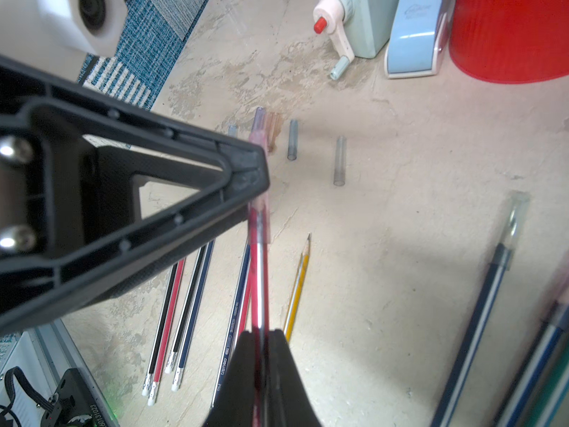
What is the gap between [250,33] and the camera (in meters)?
0.392

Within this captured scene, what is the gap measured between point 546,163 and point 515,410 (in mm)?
140

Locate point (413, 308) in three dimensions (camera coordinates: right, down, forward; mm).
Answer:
(87, 61, 175)

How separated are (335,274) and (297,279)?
0.033 m

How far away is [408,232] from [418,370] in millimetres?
85

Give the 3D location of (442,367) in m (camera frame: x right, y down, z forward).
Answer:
(0.096, 0.088, 0.159)

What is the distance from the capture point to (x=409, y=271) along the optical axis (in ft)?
0.602

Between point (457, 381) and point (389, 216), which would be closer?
point (457, 381)

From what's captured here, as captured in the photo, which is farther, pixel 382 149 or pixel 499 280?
pixel 382 149

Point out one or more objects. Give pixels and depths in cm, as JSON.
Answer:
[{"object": "red pencil", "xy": [259, 281], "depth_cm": 9.9}]

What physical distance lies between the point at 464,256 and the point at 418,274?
0.030 m

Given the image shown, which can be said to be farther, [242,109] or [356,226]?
[242,109]

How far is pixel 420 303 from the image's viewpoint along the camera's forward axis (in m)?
0.174

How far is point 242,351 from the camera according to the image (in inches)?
3.18

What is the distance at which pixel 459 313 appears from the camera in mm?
164

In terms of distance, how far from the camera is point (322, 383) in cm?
18.0

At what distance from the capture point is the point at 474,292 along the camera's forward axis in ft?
0.543

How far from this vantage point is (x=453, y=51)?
22.0cm
